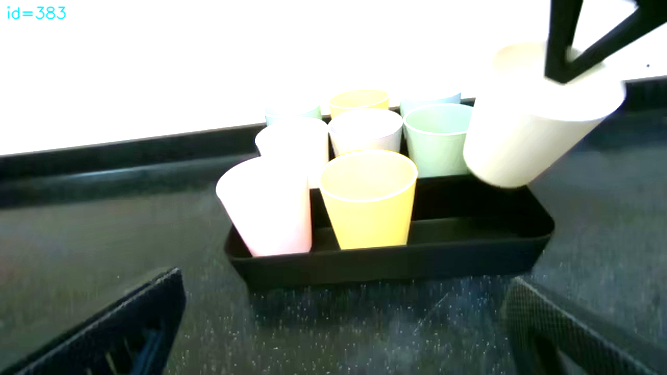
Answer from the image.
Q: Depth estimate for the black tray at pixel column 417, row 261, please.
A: 26.4 cm
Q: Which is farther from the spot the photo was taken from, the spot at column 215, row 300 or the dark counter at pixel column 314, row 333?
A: the spot at column 215, row 300
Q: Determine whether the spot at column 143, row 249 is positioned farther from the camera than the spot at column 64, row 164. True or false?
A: false
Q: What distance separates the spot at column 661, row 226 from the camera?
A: 29.1 cm
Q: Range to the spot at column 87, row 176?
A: 53.5 cm
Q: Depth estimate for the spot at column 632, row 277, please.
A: 25.4 cm
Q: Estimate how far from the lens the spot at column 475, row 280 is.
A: 27.3 cm
